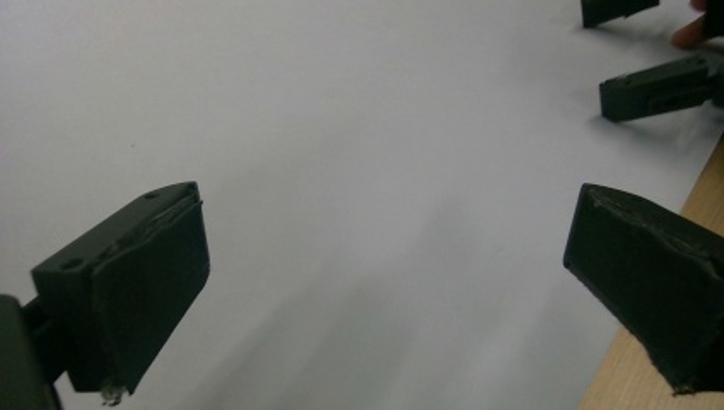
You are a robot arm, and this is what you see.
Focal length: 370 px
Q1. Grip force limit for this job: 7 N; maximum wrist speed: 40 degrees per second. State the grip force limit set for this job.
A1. The grip force limit is 7 N.

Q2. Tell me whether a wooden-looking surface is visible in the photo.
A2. Yes, a light brown, wood-like surface shows along the right side.

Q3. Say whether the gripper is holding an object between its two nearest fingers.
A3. No, nothing is held.

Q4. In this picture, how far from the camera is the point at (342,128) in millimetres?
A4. The estimated depth of the point at (342,128) from the camera is 185 mm.

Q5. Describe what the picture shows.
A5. Two dark gripper fingers are spread open over a plain pale grey surface, with more dark finger-like parts and a bit of a person's hand at the upper right and a wood-like surface along the right side.

